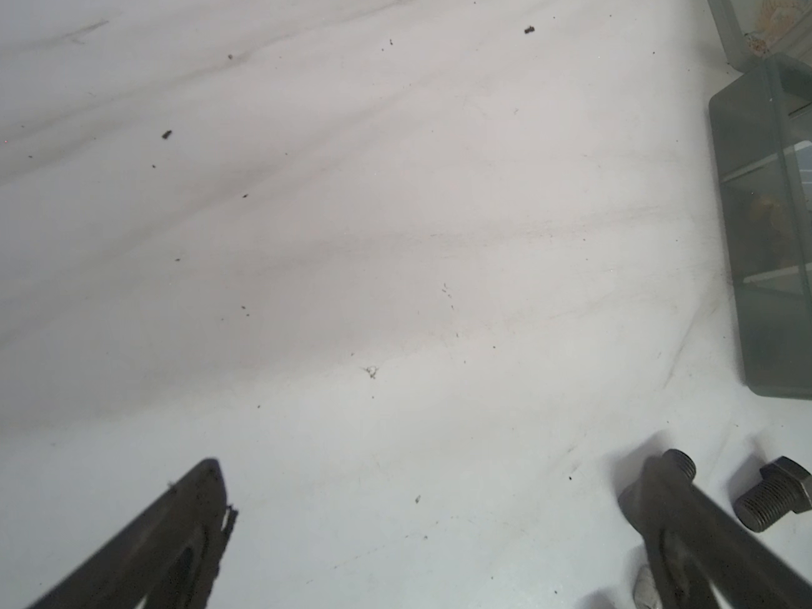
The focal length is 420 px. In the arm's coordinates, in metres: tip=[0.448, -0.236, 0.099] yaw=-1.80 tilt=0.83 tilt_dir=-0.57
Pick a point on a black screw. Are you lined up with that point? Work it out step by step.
Black screw: pixel (787, 490)
Spot straight below the gripper: (362, 439)
Error right in the image ≈ 0.221 m
Error up in the image ≈ -0.031 m
Image right, in the arm's axes = (cos(yaw), sin(yaw)) = (cos(-1.80), sin(-1.80)) = (-0.227, -0.974)
Image up, in the arm's axes = (-sin(yaw), cos(yaw)) = (0.974, -0.227)
Move = error right × image right + error up × image up = 0.221 × (-0.227, -0.974) + (-0.031) × (0.974, -0.227) = (-0.080, -0.208) m
Target = tip + move = (0.448, -0.236) + (-0.080, -0.208) = (0.368, -0.444) m
Distance to move = √((-0.080)² + (-0.208)²) = 0.223 m
Lined up (within 0.02 m)? 0.223 ≥ 0.02, so no
